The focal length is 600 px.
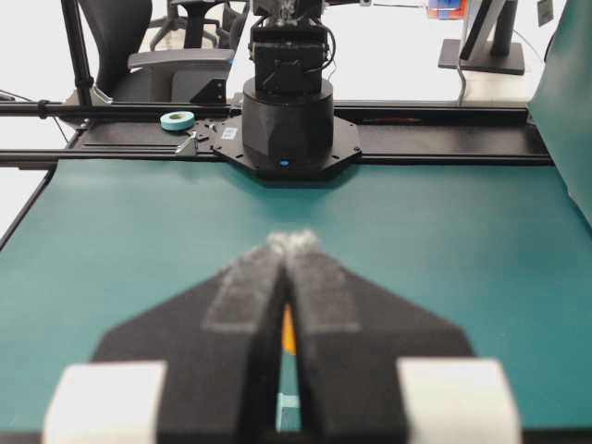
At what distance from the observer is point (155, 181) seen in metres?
0.772

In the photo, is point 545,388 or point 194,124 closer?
point 545,388

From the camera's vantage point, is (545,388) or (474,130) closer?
(545,388)

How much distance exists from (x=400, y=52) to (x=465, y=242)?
74.9cm

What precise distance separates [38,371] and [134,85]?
119.7cm

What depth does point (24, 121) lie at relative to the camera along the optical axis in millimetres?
962

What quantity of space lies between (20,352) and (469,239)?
466mm

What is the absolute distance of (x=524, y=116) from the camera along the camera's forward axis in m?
0.925

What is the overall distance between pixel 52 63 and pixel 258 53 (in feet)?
2.400

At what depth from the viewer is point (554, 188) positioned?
2.542 ft

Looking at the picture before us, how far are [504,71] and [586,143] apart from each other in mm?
533

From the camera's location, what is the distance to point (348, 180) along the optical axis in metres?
0.781

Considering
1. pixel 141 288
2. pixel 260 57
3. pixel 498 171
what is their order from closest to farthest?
pixel 141 288
pixel 260 57
pixel 498 171

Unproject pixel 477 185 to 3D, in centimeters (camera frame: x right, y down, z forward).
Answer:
(24.0, -5.8, 77.7)

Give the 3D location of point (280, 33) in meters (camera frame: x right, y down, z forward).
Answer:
(-0.013, -0.224, 0.685)

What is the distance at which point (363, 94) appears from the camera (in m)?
1.064

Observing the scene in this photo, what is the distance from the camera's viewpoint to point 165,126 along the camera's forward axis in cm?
88.9

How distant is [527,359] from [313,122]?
0.382 meters

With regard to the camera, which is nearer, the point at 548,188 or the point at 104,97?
the point at 548,188

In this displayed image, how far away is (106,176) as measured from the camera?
781mm

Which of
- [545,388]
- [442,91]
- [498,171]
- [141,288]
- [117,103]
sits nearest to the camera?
[545,388]

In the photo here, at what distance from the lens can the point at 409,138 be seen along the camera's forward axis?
2.891ft

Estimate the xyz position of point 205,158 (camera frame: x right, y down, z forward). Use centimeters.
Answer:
(-11.8, -9.8, 82.0)
